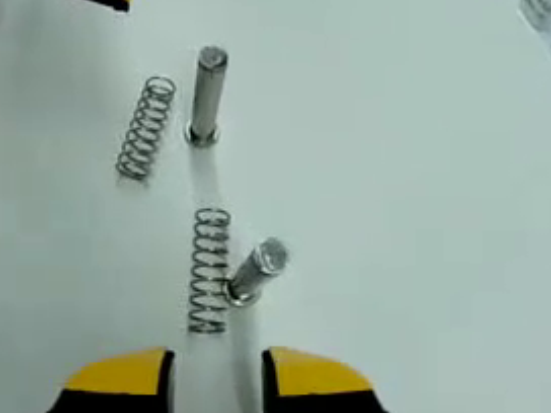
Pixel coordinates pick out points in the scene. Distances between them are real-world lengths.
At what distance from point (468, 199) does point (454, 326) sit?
7.4cm

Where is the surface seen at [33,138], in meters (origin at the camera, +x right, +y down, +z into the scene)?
(-0.118, -0.031, 0.184)

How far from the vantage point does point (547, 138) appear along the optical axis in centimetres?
27.1

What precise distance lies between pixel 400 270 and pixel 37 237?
0.558 feet

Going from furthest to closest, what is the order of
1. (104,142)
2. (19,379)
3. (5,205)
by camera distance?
(104,142) → (5,205) → (19,379)

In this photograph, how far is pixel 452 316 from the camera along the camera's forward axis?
0.202 m

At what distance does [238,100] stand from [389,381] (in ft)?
0.524

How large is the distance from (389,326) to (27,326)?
0.161 meters

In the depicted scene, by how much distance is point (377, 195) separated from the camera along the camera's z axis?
0.217m

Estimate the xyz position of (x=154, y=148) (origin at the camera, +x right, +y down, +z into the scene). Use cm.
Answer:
(-5.7, -2.7, 19.7)

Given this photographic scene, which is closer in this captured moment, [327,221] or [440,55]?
[327,221]

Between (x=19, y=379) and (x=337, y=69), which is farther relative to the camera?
(x=337, y=69)

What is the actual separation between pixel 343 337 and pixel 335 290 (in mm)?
22

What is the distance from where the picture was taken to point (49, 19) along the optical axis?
0.693 feet

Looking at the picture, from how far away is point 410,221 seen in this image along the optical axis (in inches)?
8.49

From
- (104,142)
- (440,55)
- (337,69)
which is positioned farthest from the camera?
(440,55)

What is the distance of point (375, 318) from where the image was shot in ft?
0.632

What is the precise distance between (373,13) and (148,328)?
0.804 ft

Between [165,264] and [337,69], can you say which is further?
[337,69]

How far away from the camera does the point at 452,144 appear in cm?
24.3

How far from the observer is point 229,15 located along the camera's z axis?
0.241 meters

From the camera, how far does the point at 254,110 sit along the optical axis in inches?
8.61

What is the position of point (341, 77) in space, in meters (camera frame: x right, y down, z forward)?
(0.040, -0.074, 0.241)
